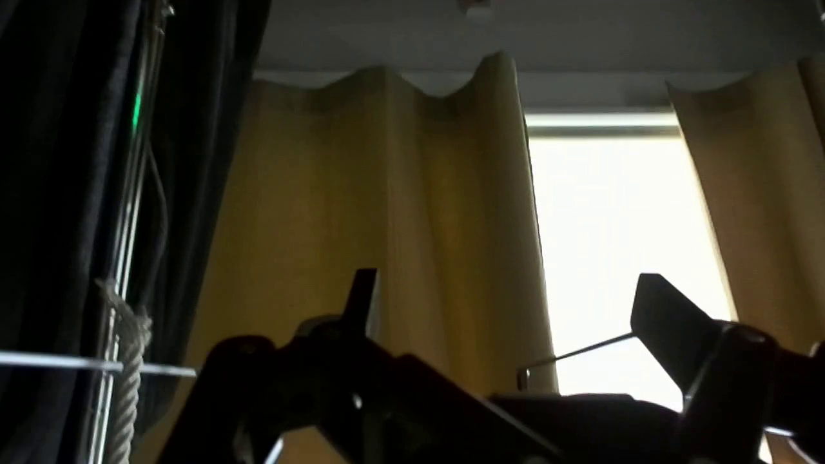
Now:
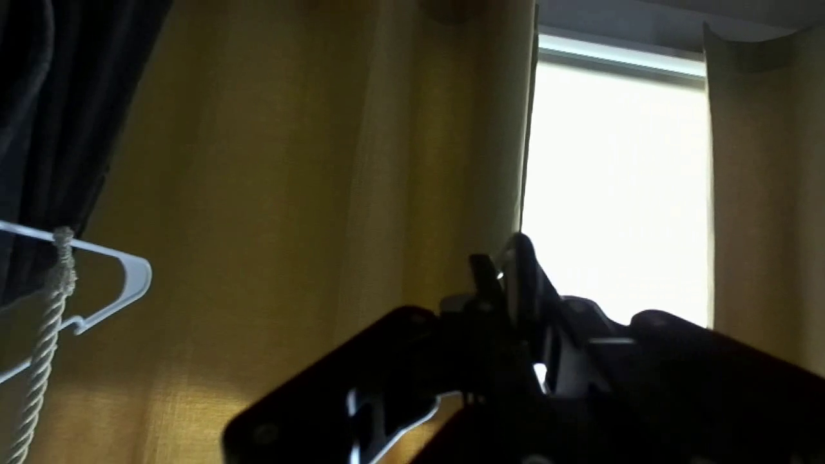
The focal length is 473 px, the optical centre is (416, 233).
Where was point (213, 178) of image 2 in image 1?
[260, 291]
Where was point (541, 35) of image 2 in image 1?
[528, 115]
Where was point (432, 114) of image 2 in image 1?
[445, 200]
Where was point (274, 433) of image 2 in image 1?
on the gripper
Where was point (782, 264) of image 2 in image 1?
[795, 282]
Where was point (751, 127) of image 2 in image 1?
[731, 163]
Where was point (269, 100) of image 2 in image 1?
[300, 212]
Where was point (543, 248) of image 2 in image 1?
[569, 304]
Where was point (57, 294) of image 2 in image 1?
hidden
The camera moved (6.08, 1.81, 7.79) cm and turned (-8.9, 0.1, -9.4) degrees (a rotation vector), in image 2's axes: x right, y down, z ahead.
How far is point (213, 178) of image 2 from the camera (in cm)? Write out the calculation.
In image 1: (260, 291)
Lens distortion: small
Without the rotation = (260, 291) rotated by (8.9, -0.1, 9.4) degrees = (258, 191)
Disparity in x = 258 - 213 = 45 px
Pixels from centre = 258 - 416 = -158 px
Depth = (focal length × move right - pixels from centre × move ahead) / disparity = (473 × 6.08 - (-158) × 7.79) / 45 = (2875.84 - (-1230.82)) / 45 = 4106.66 / 45 = 91.3 cm
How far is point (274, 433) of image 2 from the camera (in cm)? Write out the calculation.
In image 1: it moves with the camera, so can't triangulate
Depth by eye ≈ 8.3 cm
